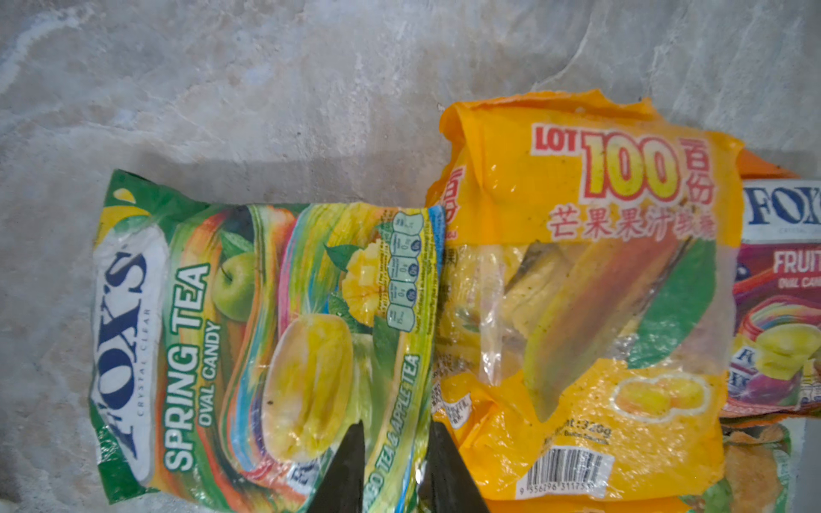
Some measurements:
1. how far ahead of the gripper tips is the yellow-orange snack packet near (588,196) along its axis
Report lengths in cm.
3.9 cm along the approach axis.
2. What translation, sideways and vertical only, points the jaws at the yellow-orange snack packet near (588,196)? Report lengths in cm.
Just 6.9 cm right and 6.6 cm up.
